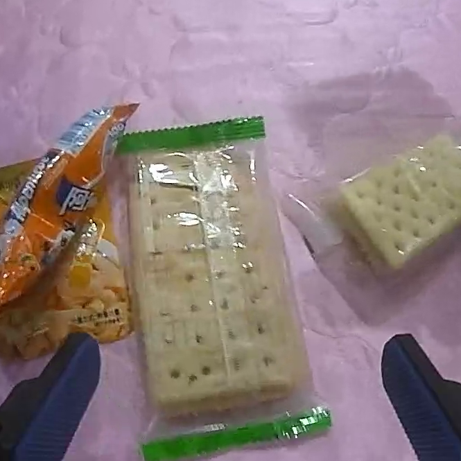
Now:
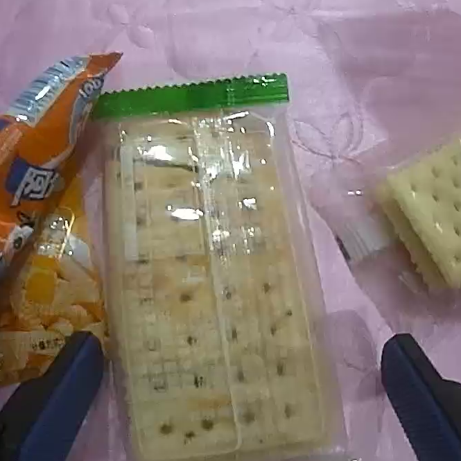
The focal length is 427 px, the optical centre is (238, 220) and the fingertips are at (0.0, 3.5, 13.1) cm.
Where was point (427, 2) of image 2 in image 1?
[384, 47]
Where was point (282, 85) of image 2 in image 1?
[260, 125]
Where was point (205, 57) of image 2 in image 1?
[201, 103]
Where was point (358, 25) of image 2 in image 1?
[324, 72]
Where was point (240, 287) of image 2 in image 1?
[228, 270]
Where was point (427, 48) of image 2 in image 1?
[383, 86]
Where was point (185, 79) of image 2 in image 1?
[186, 122]
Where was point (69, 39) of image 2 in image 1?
[94, 89]
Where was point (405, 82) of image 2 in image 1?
[362, 115]
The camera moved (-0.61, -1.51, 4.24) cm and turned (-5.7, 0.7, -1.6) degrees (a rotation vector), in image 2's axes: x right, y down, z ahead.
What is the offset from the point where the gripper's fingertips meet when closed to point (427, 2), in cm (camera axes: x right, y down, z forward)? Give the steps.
Match in image 1: (384, 47)
Lens distortion: too large to triangulate
Estimated depth ~ 17.6 cm
Right of the camera ~ 9.4 cm
Down from the camera ~ -10.8 cm
From the fingertips = (right, down, depth) - fingertips = (9.4, -10.8, 17.6) - (0.0, 3.5, 13.1) = (9.4, -14.3, 4.5) cm
Between the fingers? no
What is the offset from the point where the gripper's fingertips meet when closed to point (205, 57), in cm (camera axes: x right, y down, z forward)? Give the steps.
Match in image 1: (201, 103)
Lens distortion: small
Corrected for the turn = (201, 103) rotated by (5.7, -0.7, 1.6) degrees = (198, 55)
Shift in x = 198 - 205 = -7 px, too small to triangulate
Estimated depth ~ 14.9 cm
Right of the camera ~ -1.2 cm
Down from the camera ~ -6.0 cm
From the fingertips = (right, down, depth) - fingertips = (-1.2, -6.0, 14.9) - (0.0, 3.5, 13.1) = (-1.2, -9.5, 1.8) cm
Between the fingers? no
